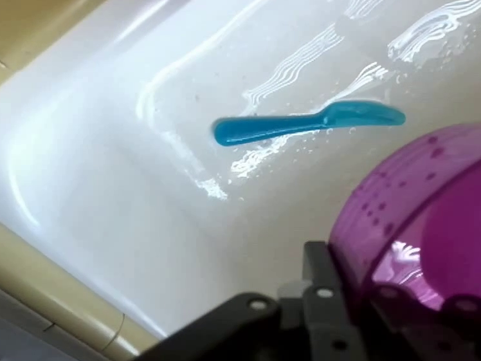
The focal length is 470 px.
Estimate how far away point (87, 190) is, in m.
0.301
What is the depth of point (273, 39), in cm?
36.8
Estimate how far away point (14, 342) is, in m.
0.207
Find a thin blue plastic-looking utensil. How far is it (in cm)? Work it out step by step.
Location: (238, 130)
Edge pixels: (214, 132), (397, 109)
Apparent size = √((397 - 214)² + (132 - 109)²) = 184 px
Physical size ≈ 16.7 cm
Depth = focal length · physical size / apparent size = 470 · 16.7 / 184 = 42.7 cm
